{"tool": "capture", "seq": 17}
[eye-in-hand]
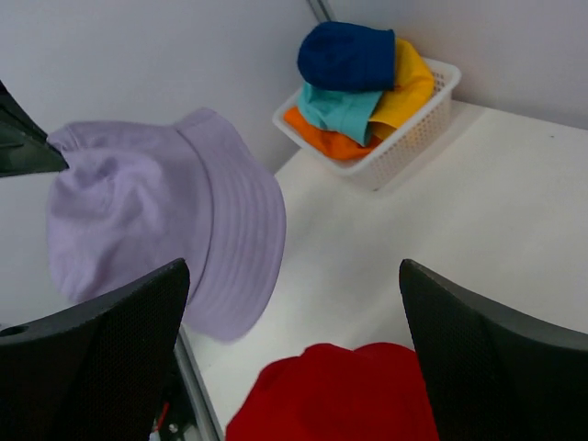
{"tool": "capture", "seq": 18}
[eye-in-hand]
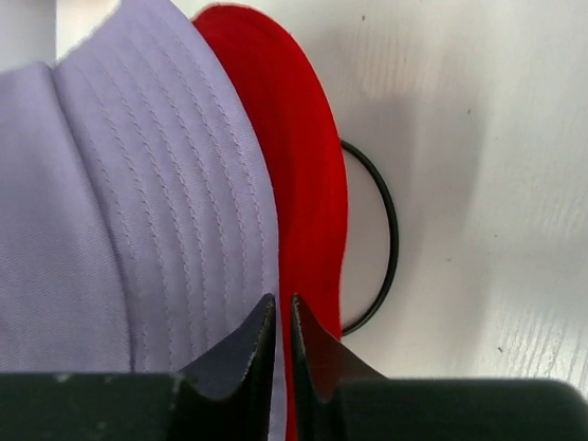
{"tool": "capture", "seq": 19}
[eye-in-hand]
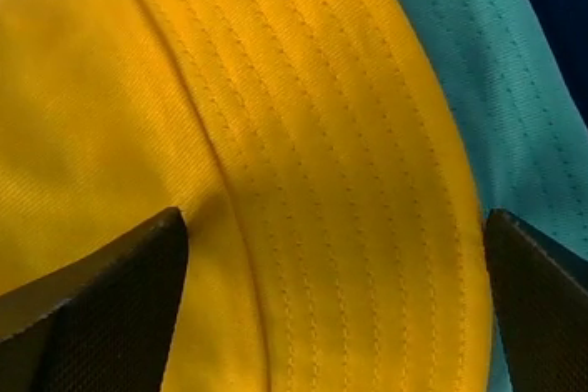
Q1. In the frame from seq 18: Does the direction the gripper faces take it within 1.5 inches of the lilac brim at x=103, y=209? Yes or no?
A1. No

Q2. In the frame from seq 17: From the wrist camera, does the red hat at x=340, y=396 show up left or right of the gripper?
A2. Right

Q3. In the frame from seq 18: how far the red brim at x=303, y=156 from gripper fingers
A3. ~2.2 inches

